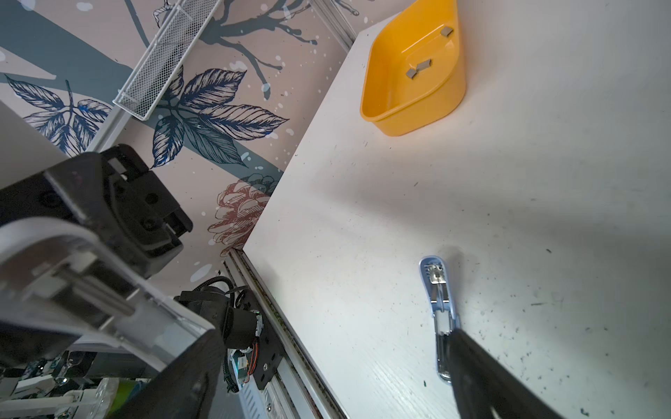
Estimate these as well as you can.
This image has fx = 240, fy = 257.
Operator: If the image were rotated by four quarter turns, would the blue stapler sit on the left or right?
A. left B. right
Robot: B
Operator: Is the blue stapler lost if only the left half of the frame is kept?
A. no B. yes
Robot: B
